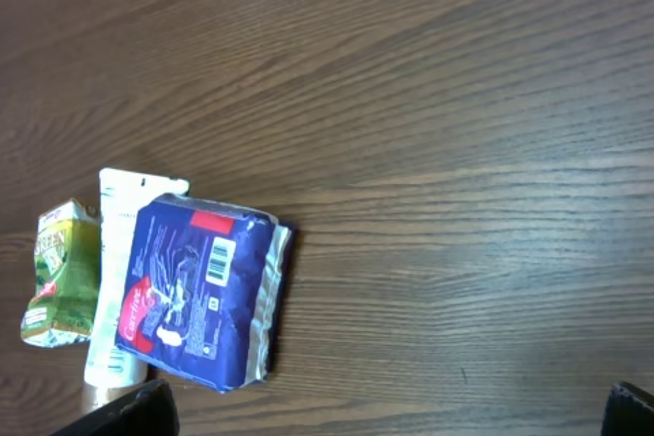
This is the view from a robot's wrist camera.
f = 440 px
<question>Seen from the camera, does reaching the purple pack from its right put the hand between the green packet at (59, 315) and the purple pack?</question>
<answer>no</answer>
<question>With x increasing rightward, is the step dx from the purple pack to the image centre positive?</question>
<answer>yes</answer>
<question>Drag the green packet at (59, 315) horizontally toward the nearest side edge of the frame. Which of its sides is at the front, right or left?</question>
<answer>left</answer>
